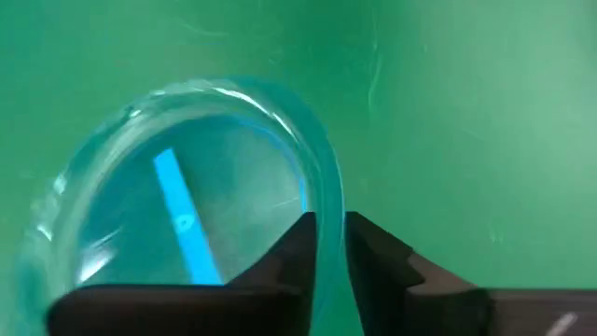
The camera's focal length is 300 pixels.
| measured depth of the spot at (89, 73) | 7.7 in |
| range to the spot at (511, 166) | 5.9 in |
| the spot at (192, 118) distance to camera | 6.9 in |
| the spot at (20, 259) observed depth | 6.3 in |
